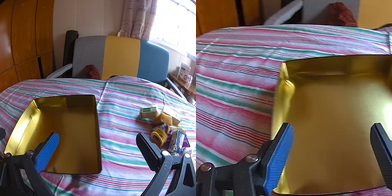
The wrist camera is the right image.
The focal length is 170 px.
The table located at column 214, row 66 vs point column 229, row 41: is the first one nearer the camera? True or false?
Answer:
true
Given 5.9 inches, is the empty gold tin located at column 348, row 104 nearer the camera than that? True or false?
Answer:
false
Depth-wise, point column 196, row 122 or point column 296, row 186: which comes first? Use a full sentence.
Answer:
Of point column 196, row 122 and point column 296, row 186, the lower depth value goes to point column 296, row 186.
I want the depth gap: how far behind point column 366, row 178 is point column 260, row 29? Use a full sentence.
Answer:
How much farther point column 260, row 29 is than point column 366, row 178 from the camera: 16 inches.
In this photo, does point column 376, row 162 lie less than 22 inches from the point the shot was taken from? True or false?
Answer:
true
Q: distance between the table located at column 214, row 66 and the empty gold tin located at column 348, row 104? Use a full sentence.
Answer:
The table located at column 214, row 66 and the empty gold tin located at column 348, row 104 are 16 inches apart.
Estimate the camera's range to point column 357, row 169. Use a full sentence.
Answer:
In camera coordinates, point column 357, row 169 has a depth of 9 inches.
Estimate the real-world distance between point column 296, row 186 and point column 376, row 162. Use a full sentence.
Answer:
The actual distance between point column 296, row 186 and point column 376, row 162 is close to 5 inches.
